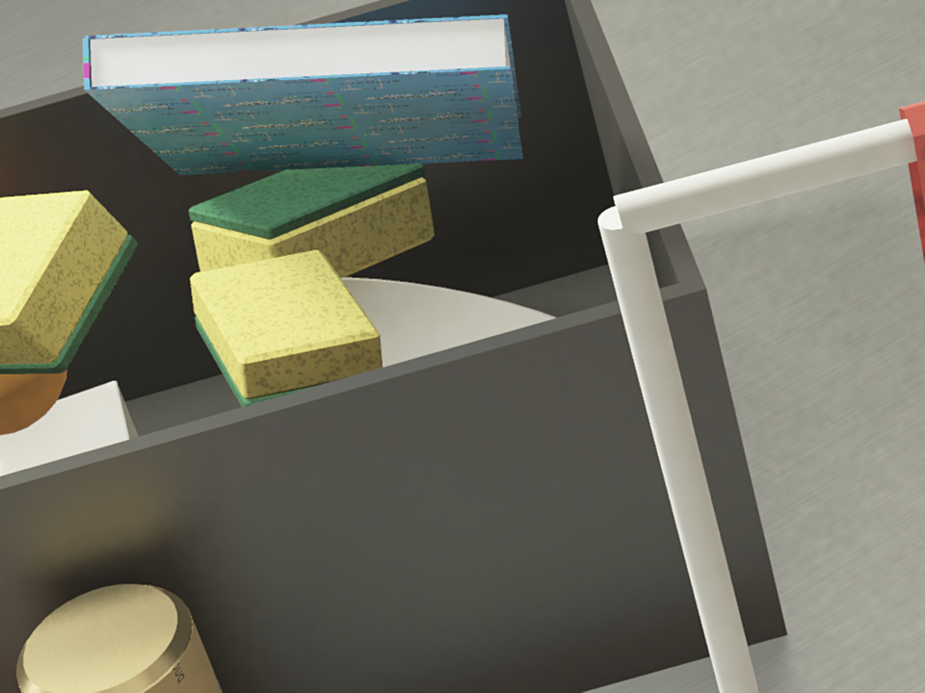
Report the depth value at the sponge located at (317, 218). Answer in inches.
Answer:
43.9 inches.
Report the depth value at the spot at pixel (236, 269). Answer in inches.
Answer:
41.9 inches.
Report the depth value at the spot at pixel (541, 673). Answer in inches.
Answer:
40.0 inches.
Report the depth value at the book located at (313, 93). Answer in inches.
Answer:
37.9 inches.
